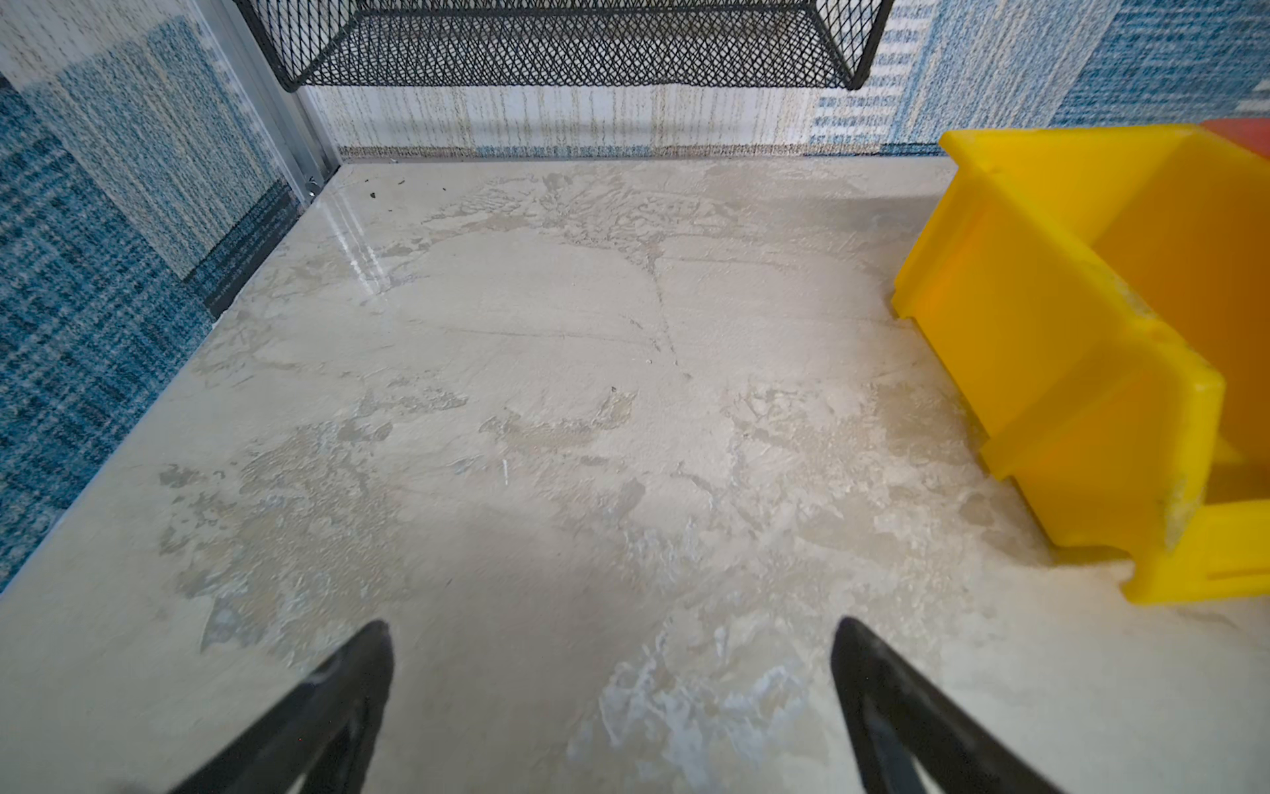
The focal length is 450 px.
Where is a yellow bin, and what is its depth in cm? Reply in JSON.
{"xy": [1082, 285], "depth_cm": 14.2}
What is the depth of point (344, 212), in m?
0.33
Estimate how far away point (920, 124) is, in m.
0.38
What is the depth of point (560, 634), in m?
0.16
